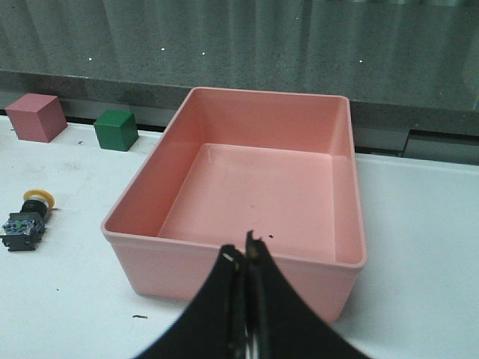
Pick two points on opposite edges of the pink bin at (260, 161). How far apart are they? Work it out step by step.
Physical size ≈ 23.5 cm
Edges: (133, 179), (361, 212)
Apparent size = sqrt((361 - 133)^2 + (212 - 179)^2) = 230 px
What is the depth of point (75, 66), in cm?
64.5
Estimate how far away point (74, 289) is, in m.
0.408
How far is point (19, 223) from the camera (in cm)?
45.1
